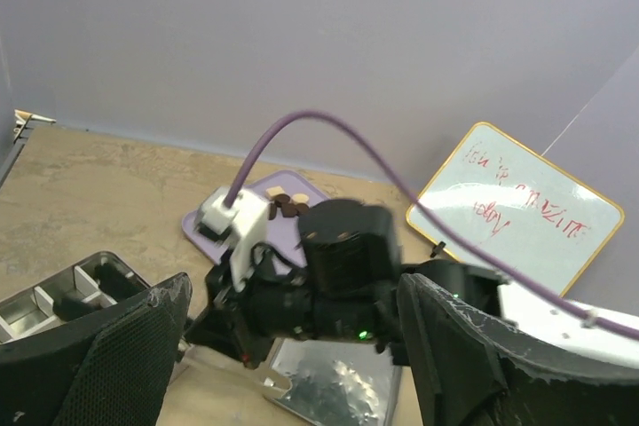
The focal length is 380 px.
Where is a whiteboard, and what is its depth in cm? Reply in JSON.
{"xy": [519, 208], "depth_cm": 79.2}
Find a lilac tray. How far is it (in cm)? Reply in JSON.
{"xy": [287, 179], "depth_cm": 82.1}
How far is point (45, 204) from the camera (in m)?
0.570
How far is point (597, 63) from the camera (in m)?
0.843
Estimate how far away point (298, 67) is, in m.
0.726
